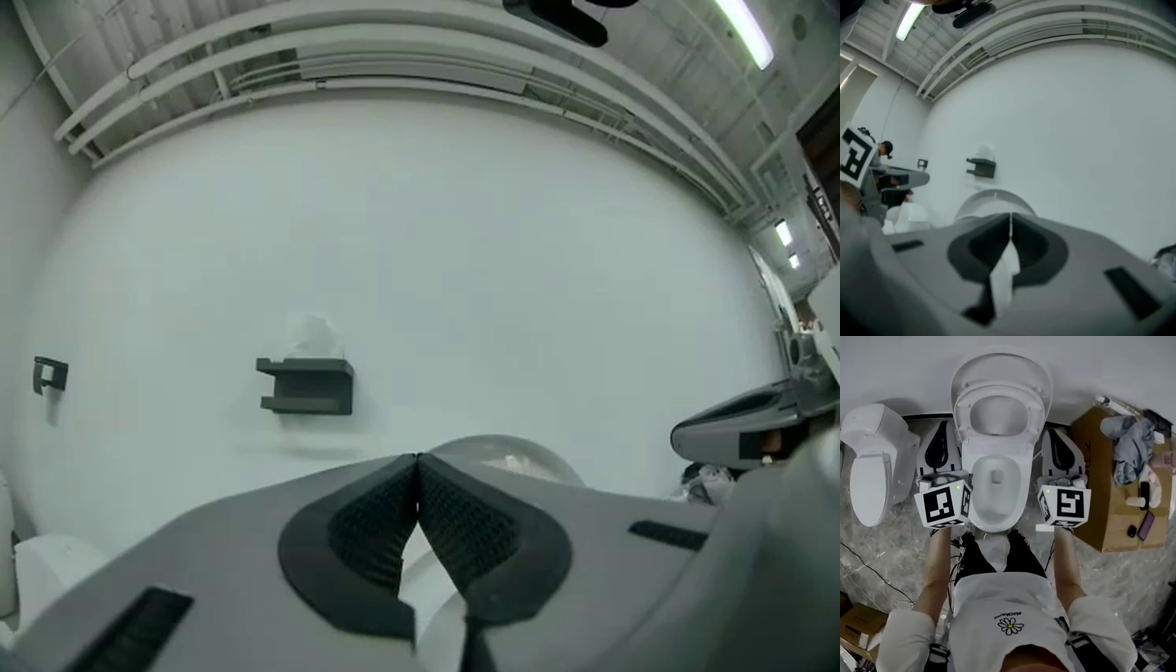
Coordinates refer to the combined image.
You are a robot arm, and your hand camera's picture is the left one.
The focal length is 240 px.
the dark bracket at (x=303, y=385) depth (m):
0.444
the surface at (x=211, y=324) depth value (m):
0.476
3D dist the dark bracket at (x=303, y=385) to the surface at (x=211, y=324) (m):
0.312
depth reading for the surface at (x=373, y=361) (m):
0.492
further back: the surface at (x=258, y=148) or the surface at (x=304, y=289):
surface at (x=258, y=148)
dist the surface at (x=304, y=289) to the surface at (x=373, y=361) (m):
0.247
3D distance between the surface at (x=528, y=399) and the surface at (x=632, y=345) (m):
0.424
the surface at (x=632, y=345) z-depth (m):
0.581
